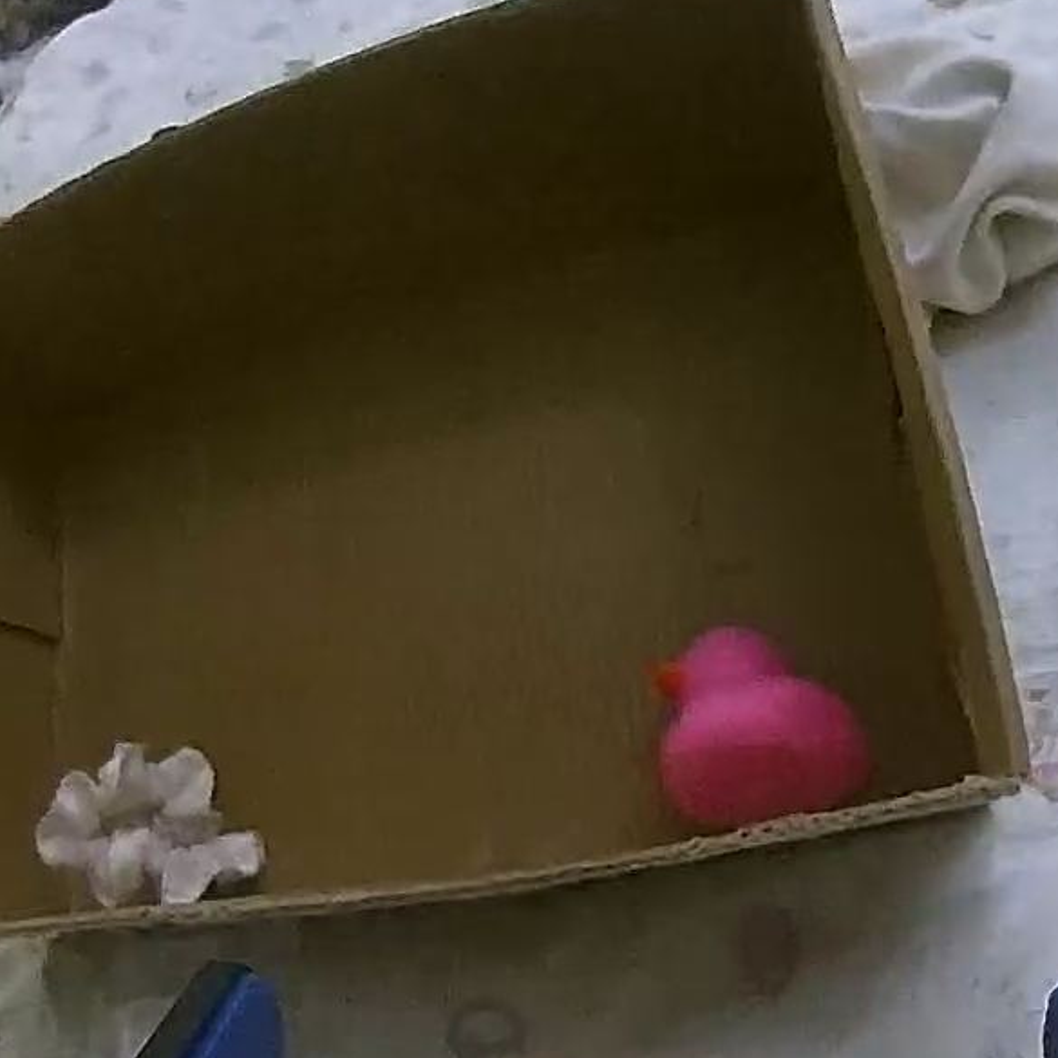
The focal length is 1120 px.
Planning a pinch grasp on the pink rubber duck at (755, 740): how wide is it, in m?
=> 0.040 m
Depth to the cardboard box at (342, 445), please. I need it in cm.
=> 31.7 cm
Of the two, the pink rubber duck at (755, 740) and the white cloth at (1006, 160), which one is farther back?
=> the white cloth
